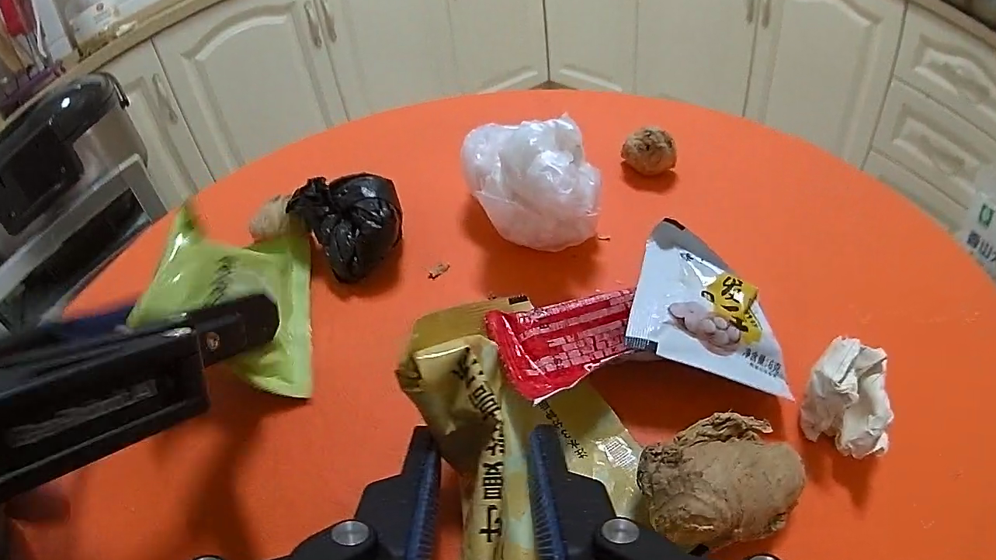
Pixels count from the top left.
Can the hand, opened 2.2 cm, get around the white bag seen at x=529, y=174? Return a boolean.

False

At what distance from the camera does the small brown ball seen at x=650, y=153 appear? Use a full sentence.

Judging by eye, the small brown ball seen at x=650, y=153 is 20.2 cm from the camera.

